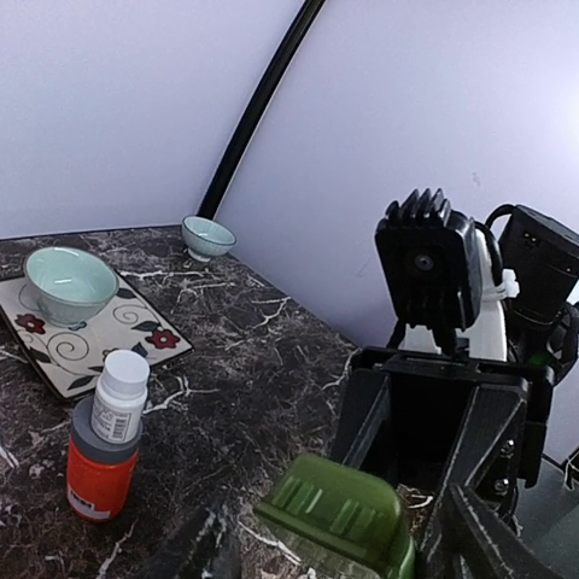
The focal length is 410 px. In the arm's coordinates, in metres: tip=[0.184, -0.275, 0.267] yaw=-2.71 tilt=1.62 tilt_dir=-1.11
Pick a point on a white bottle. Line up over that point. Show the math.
White bottle: pixel (121, 385)
Where the gripper would land: (342, 511)
Offset right in the picture ≈ -0.091 m
Offset up in the picture ≈ 0.113 m
Picture right, in the arm's axes = (cos(yaw), sin(yaw)) = (cos(-2.71), sin(-2.71)) = (-0.908, -0.418)
Picture up, in the arm's axes = (-sin(yaw), cos(yaw)) = (0.418, -0.908)
Move = offset right * picture right + offset up * picture up = -0.091 * (-0.908, -0.418) + 0.113 * (0.418, -0.908) = (0.130, -0.065) m
New position = tip + move = (0.184, -0.275) + (0.130, -0.065) = (0.314, -0.340) m
Distance to move = sqrt(0.130^2 + (-0.065)^2) = 0.145 m
Already lined up (within 0.02 m)? 0.145 >= 0.02, so no
